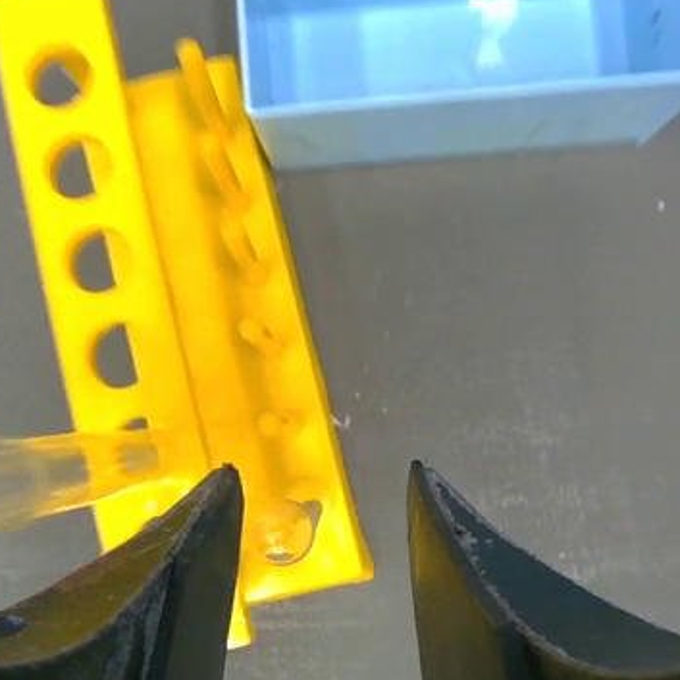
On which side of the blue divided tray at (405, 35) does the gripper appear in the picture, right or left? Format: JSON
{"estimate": "left"}

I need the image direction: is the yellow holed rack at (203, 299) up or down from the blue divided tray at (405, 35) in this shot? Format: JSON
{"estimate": "down"}

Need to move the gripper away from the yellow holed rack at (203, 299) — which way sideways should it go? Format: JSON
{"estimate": "right"}

